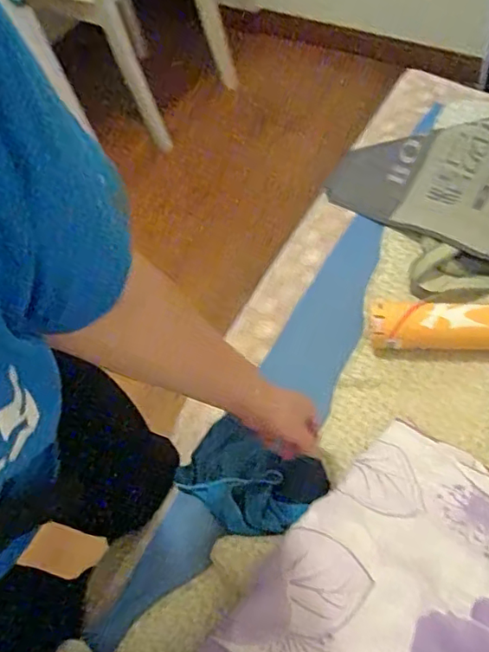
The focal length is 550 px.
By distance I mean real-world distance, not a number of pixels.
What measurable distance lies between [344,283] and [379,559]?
55.4 cm

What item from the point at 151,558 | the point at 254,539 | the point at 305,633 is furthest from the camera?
the point at 151,558

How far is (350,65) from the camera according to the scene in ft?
6.470

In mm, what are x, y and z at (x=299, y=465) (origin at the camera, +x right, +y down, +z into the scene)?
(74, 185, 681)

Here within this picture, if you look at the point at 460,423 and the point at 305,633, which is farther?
the point at 460,423

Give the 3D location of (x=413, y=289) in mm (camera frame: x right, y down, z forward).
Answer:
(276, -51, 856)

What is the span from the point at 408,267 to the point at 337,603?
0.563 meters

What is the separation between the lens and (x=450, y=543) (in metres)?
0.561

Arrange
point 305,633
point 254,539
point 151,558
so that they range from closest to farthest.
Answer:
point 305,633, point 254,539, point 151,558

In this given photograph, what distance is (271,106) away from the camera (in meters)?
1.947

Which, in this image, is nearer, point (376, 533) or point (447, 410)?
point (376, 533)

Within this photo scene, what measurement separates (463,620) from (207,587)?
29.5cm

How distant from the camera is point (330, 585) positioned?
1.805 feet

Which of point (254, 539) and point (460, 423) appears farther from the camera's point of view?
point (460, 423)

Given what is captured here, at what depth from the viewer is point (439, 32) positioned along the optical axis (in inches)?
70.25

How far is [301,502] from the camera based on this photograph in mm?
656

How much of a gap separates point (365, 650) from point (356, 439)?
294mm

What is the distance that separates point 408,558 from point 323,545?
0.097 metres

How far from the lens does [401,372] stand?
0.781 metres

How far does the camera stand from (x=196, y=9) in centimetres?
177.1

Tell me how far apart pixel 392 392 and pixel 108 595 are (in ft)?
1.503

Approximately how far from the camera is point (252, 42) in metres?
2.023

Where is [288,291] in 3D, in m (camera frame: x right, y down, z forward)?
(0.084, -0.047, 0.933)
